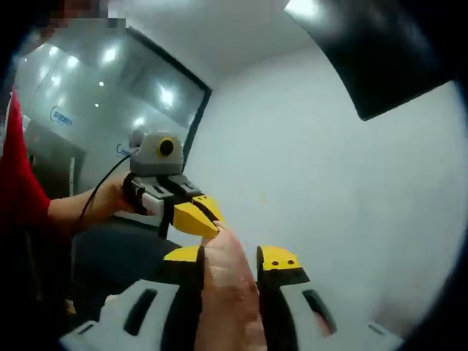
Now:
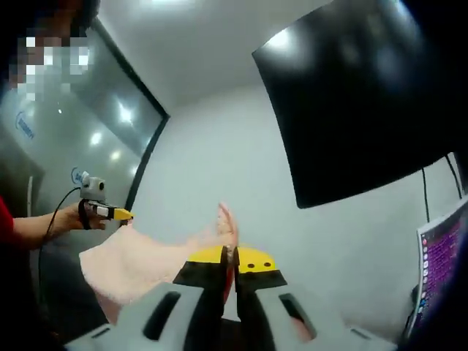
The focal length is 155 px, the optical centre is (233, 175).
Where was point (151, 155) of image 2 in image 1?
[198, 128]
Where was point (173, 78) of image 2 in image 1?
[209, 54]
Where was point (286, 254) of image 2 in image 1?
[340, 217]
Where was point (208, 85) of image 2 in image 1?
[246, 57]
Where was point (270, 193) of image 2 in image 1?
[323, 152]
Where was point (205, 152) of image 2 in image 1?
[253, 118]
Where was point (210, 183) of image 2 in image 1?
[260, 147]
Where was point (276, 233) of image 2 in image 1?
[330, 194]
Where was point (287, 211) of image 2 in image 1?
[341, 171]
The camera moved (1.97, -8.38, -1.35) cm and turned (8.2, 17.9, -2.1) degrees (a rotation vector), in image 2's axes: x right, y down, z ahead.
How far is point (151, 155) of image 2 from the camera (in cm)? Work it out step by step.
In image 1: (198, 128)
Lens distortion: too large to triangulate
Depth by eye ≈ 132.3 cm
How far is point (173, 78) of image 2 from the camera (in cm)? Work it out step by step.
In image 1: (209, 54)
Lens distortion: too large to triangulate
Depth by eye ≈ 122.0 cm
